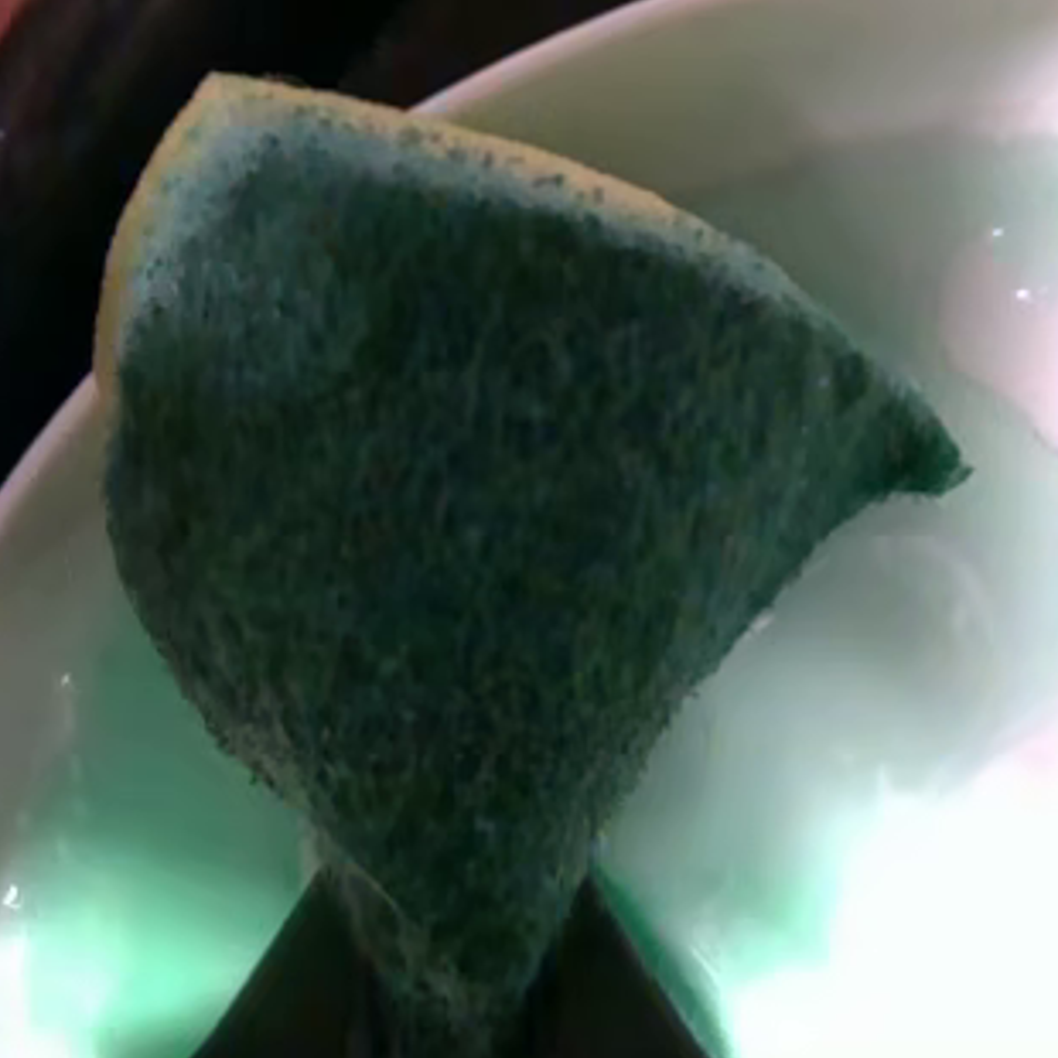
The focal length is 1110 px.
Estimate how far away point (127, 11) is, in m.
0.077
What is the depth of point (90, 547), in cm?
8.3
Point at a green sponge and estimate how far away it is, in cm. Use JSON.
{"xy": [503, 424], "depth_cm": 6.8}
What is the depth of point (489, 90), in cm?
7.3
